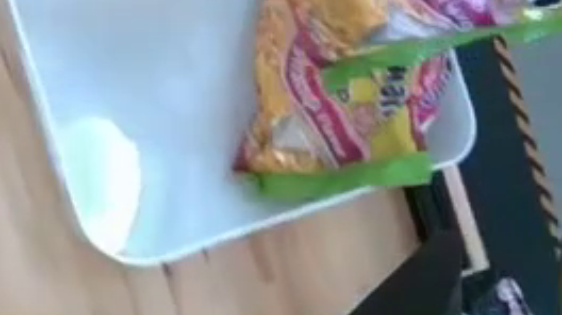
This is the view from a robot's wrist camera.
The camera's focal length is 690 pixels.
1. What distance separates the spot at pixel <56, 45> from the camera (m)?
0.36 m
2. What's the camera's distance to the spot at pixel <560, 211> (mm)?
1510 mm
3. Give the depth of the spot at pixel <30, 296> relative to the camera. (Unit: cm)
34 cm
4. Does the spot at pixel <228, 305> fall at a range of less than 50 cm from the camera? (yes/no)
Yes
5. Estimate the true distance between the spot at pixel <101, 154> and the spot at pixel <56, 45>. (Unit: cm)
6 cm
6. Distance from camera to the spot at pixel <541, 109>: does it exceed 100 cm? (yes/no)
Yes
